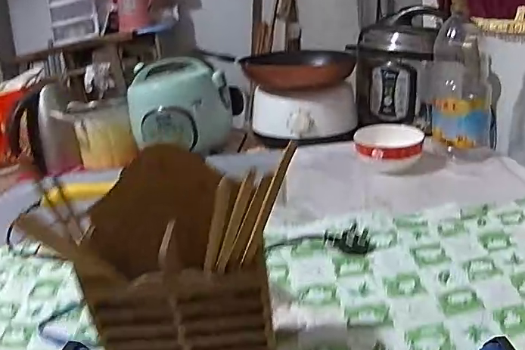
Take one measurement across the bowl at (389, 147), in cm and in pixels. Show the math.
Physical span ≈ 11.3 cm
Edges: (355, 148), (423, 148)
Span in pixels = 423 - 355 = 68 px
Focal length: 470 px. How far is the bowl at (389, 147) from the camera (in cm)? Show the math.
Depth = focal length * physical span / span in pixels = 470 * 11.3 / 68 = 78.1 cm
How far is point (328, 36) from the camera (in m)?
2.222
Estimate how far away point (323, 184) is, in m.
0.743
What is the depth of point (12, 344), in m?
0.424
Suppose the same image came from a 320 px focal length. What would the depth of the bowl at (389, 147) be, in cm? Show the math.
Depth = focal length * physical span / span in pixels = 320 * 11.3 / 68 = 53.2 cm
